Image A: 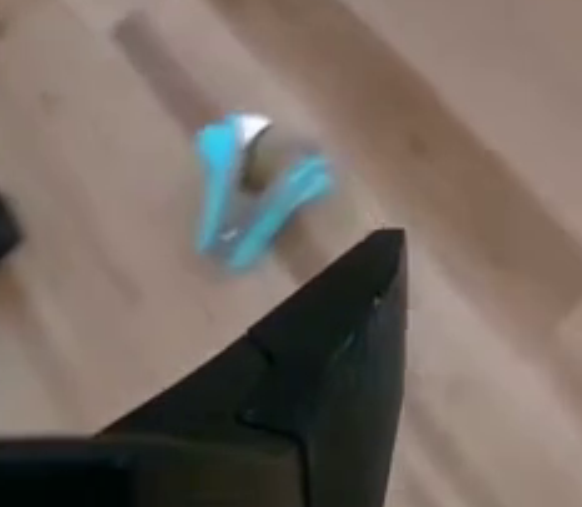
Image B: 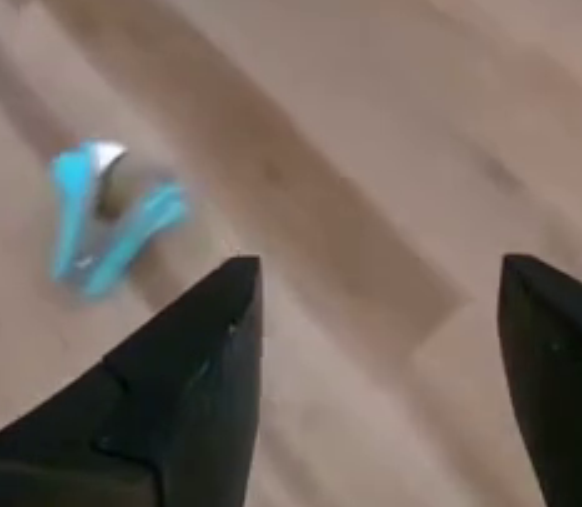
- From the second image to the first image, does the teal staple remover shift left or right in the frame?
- Right
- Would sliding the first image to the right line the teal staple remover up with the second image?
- No
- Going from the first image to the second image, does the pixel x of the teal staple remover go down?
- Yes
